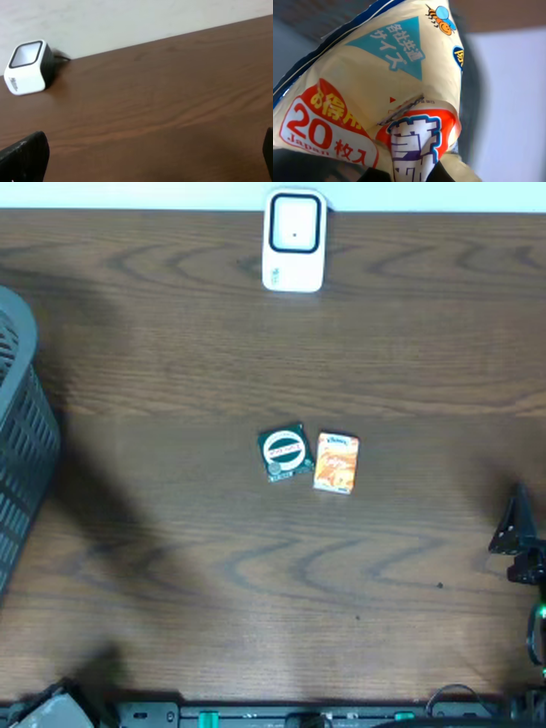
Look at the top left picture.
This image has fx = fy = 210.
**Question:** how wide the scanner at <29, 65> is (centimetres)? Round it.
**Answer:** 12 cm

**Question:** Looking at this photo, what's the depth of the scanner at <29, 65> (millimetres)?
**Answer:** 458 mm

